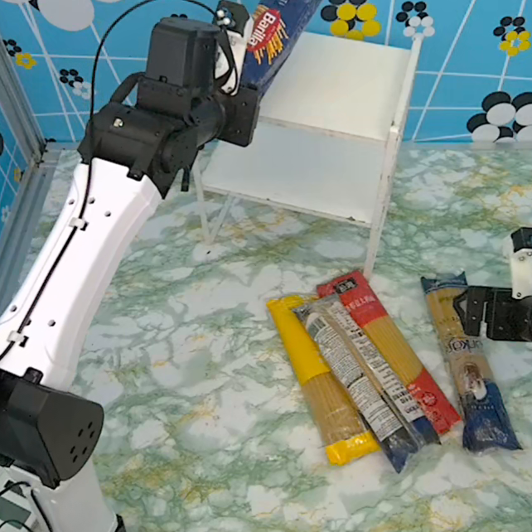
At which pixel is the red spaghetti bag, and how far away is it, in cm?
(350, 290), 98.4 cm
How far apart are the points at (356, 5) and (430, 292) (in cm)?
49.5
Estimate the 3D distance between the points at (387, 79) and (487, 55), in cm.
35.3
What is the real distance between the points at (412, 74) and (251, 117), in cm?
27.3
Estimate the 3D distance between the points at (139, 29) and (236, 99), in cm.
49.2
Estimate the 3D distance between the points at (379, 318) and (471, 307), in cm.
19.5
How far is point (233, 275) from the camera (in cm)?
103.9
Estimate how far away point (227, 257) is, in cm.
106.4
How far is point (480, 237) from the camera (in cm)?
109.2
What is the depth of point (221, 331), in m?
0.973
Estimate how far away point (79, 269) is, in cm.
47.2
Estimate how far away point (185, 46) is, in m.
0.532
